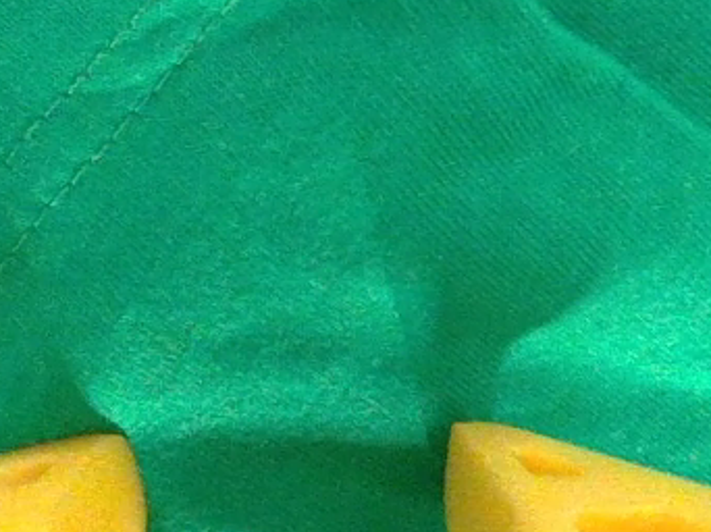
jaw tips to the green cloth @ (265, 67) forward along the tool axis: 8 mm
